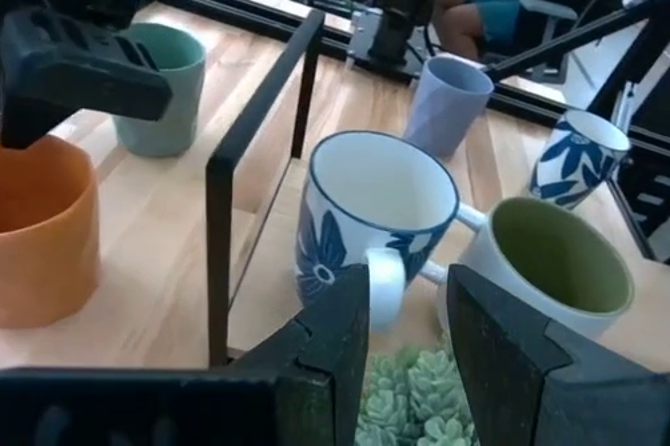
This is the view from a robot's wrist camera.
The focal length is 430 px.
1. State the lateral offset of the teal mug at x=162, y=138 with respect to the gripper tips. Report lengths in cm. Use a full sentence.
The lateral shift required before the jaws line up with the teal mug at x=162, y=138 is 20.8 cm left.
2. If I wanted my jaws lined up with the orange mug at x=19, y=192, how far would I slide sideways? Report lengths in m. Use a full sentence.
Laterally, the orange mug at x=19, y=192 lies away from the gripper tips by 0.240 m left.
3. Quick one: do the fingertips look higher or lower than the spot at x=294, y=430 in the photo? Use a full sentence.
In the photo, the fingertips appear higher than the spot at x=294, y=430.
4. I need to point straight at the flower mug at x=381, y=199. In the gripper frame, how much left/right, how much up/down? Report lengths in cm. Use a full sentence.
To center the flower mug at x=381, y=199 on the tool axis, the gripper moves 0.7 cm left and 2.7 cm down.
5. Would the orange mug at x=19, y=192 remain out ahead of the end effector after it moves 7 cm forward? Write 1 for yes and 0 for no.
1
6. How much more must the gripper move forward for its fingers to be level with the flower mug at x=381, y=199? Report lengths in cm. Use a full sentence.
Ignoring sideways offset, the flower mug at x=381, y=199 is ahead of the fingertips along the tool axis by 14.7 cm.
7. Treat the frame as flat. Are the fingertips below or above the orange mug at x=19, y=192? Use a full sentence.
The fingertips appear below the orange mug at x=19, y=192 in the frame.
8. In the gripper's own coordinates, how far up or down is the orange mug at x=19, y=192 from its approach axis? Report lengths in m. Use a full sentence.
The up/down move of the end effector in its own frame that lines it up with the orange mug at x=19, y=192 is 0.029 m down.
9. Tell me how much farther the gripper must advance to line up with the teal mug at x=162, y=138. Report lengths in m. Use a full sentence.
The teal mug at x=162, y=138 lies ahead of the gripper tips, along the gripper axis, by 0.302 m.
